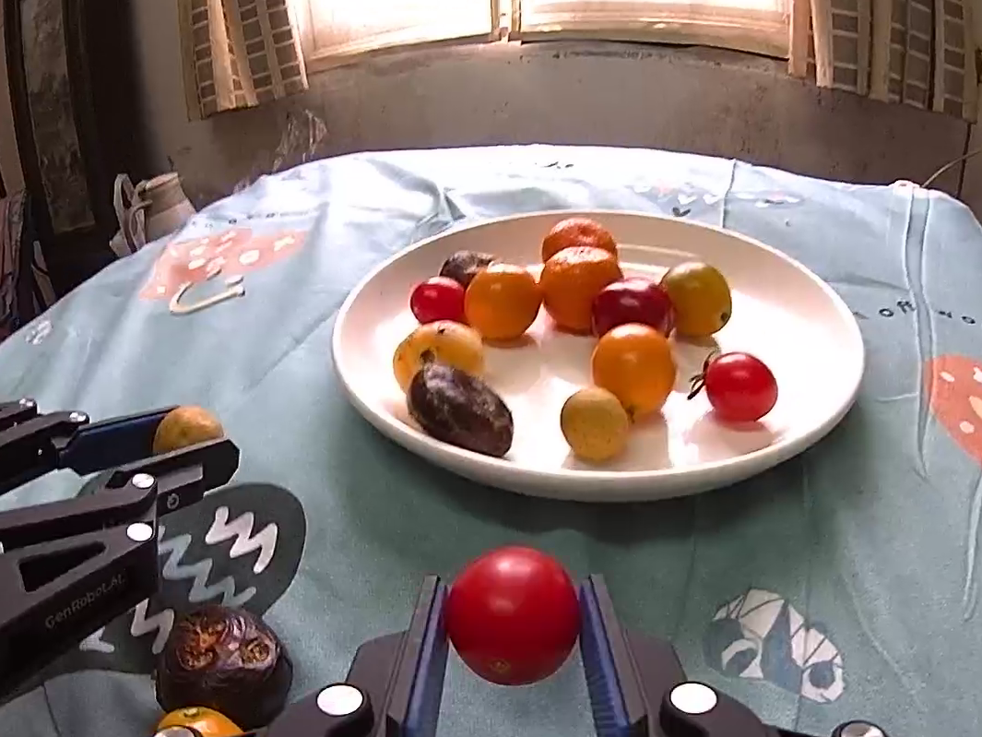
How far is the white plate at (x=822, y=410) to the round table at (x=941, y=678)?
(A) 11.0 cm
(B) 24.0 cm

(A) 11.0 cm

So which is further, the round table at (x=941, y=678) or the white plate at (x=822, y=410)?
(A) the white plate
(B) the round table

(A) the white plate

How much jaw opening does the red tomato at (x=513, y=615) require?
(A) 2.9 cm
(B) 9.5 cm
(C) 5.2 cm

(A) 2.9 cm

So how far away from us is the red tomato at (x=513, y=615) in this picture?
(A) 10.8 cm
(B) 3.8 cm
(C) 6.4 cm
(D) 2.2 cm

(A) 10.8 cm

